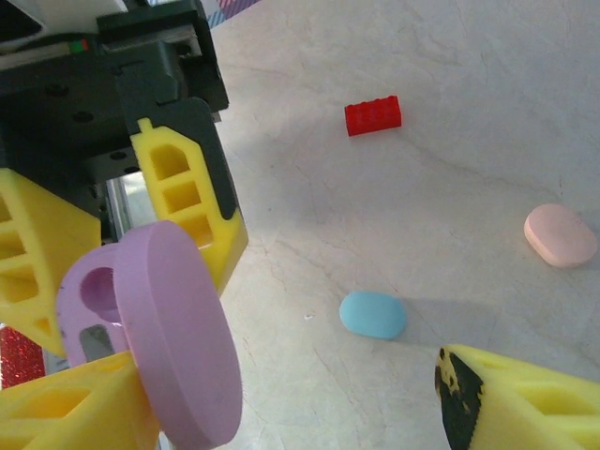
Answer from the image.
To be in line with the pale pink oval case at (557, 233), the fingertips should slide 22.7 centimetres to the right.
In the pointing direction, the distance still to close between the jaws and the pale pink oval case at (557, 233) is 21.7 centimetres.
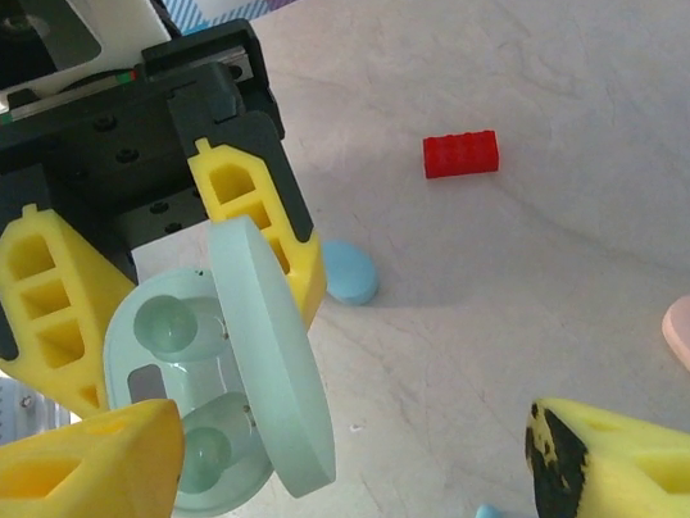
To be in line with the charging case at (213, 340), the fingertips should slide 3.5 centimetres to the left.
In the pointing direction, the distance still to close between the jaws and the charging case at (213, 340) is 3.4 centimetres.
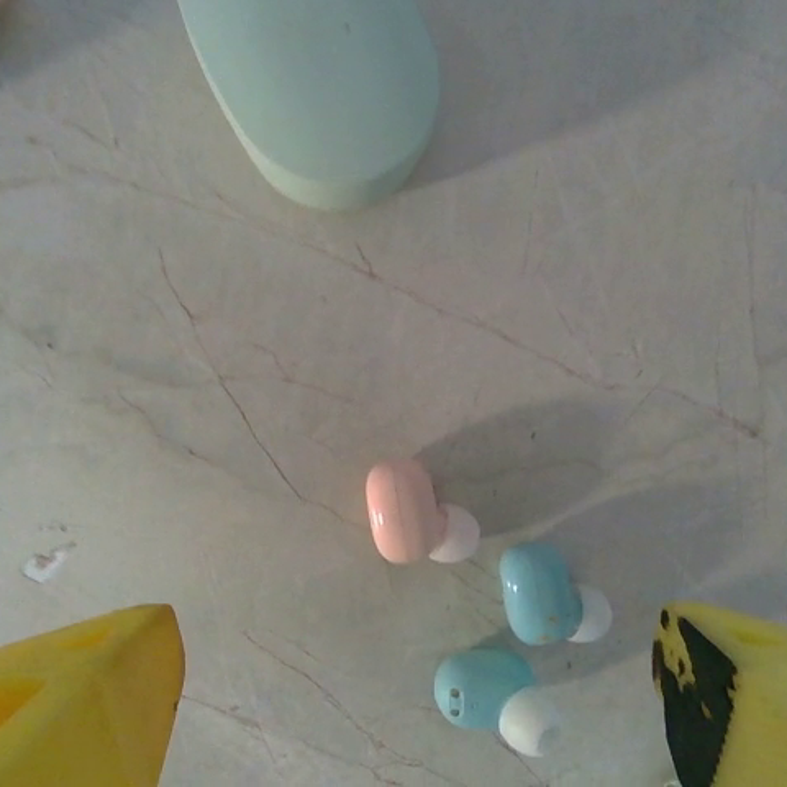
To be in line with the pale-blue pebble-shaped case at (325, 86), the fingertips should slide 1.6 centimetres to the left.
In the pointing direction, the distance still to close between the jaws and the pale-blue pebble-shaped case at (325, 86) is 6.0 centimetres.
